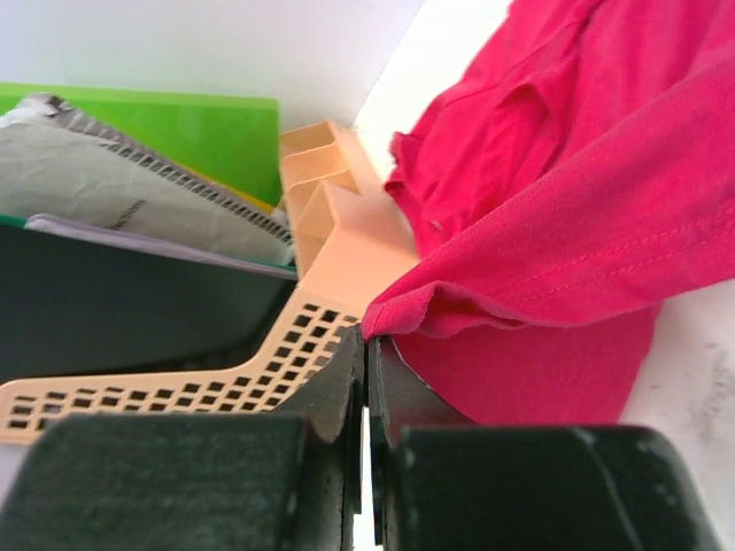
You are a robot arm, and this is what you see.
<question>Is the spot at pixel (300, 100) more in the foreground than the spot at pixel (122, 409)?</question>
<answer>No</answer>
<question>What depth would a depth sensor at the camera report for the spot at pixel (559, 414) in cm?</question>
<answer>19.0cm</answer>
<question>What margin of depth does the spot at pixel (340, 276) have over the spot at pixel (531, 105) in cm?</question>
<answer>9.9cm</answer>
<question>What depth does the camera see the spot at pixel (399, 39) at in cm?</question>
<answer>58.7cm</answer>
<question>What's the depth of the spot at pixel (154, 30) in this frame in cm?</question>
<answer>52.7cm</answer>
